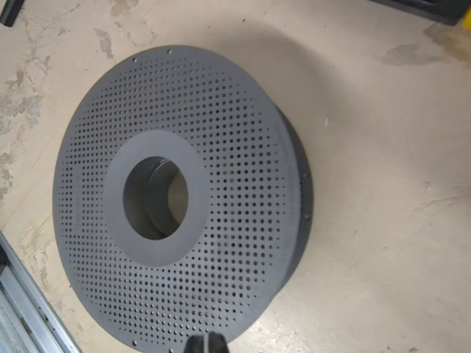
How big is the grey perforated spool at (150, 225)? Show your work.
Actual size ≈ 19.5 cm
Endpoints: (79, 298), (273, 103)
Size in pixels = √((273 − 79)² + (298 − 103)²) = 275 px
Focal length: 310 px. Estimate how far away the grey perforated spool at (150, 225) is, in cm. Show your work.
Depth = focal length × actual size ÷ size in pixels = 310 × 19.5 ÷ 275 = 22.0 cm
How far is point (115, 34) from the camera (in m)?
0.328
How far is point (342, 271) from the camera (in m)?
0.225
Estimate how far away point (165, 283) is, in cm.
21.0
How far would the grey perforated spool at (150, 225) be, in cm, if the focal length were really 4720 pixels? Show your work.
Depth = focal length × actual size ÷ size in pixels = 4720 × 19.5 ÷ 275 = 334.7 cm
